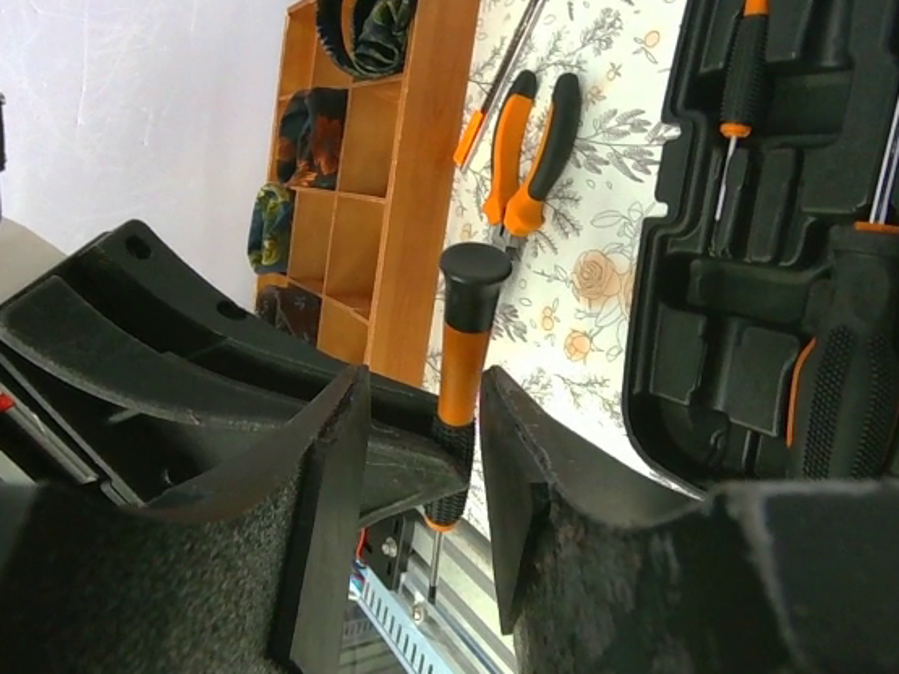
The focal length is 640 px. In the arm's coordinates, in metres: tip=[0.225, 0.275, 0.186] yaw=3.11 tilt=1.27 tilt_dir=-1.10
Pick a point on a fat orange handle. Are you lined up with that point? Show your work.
Fat orange handle: pixel (524, 217)
Where the gripper would land, going straight down: (775, 378)
Gap right in the image ≈ -0.144 m
Gap up in the image ≈ 0.092 m
Image right, in the arm's axes = (cos(yaw), sin(yaw)) = (cos(3.11), sin(3.11)) = (-1.000, 0.032)
Image up, in the arm's axes = (-sin(yaw), cos(yaw)) = (-0.032, -1.000)
Move = gap right × image right + gap up × image up = -0.144 × (-1.000, 0.032) + 0.092 × (-0.032, -1.000) = (0.141, -0.097) m
Target = tip + move = (0.225, 0.275) + (0.141, -0.097) = (0.366, 0.178) m
Length of the move = √(0.141² + (-0.097)²) = 0.171 m
Lined up (within 0.02 m)? 0.171 ≥ 0.02, so no
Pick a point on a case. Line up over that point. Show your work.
Case: pixel (729, 303)
Where the gripper would land, going straight down: (775, 378)
Gap right in the image ≈ -0.026 m
Gap up in the image ≈ 0.031 m
Image right, in the arm's axes = (cos(yaw), sin(yaw)) = (cos(3.11), sin(3.11)) = (-1.000, 0.032)
Image up, in the arm's axes = (-sin(yaw), cos(yaw)) = (-0.032, -1.000)
Move = gap right × image right + gap up × image up = -0.026 × (-1.000, 0.032) + 0.031 × (-0.032, -1.000) = (0.025, -0.032) m
Target = tip + move = (0.225, 0.275) + (0.025, -0.032) = (0.250, 0.243) m
Length of the move = √(0.025² + (-0.032)²) = 0.041 m
Lined up before the move (within 0.02 m)? 0.041 ≥ 0.02, so no
